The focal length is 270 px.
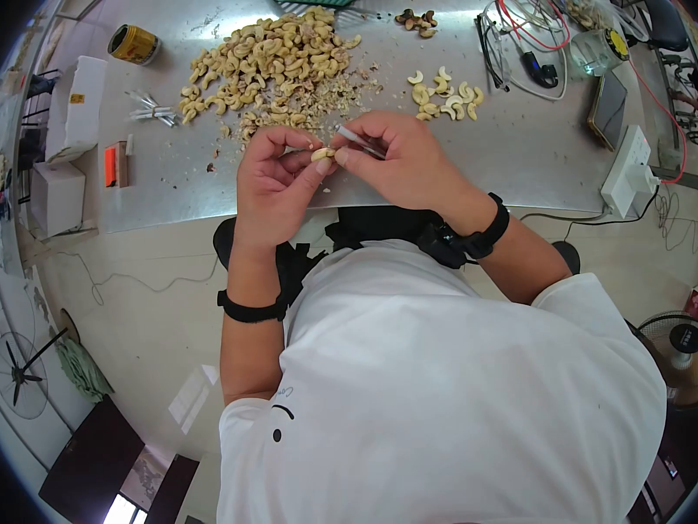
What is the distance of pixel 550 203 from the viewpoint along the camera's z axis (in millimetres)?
323

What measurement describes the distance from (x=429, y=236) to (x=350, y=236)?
166 millimetres

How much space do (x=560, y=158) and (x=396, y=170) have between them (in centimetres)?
30.5

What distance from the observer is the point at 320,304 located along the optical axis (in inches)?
12.29

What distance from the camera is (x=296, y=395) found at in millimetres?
221

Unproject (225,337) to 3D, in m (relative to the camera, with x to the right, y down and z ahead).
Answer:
(-0.161, 0.097, 0.312)

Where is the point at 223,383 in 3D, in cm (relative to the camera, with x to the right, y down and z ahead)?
(-17.7, 16.9, 31.7)

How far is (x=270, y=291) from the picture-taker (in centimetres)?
31.5

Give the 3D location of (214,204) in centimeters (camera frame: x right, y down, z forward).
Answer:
(-20.4, -8.6, 36.1)

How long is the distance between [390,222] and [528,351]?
31.7 centimetres

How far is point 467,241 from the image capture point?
0.271m

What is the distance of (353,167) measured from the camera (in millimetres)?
244

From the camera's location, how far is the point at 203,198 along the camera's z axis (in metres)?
0.356

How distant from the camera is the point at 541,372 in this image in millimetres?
146

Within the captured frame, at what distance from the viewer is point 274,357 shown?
313 mm
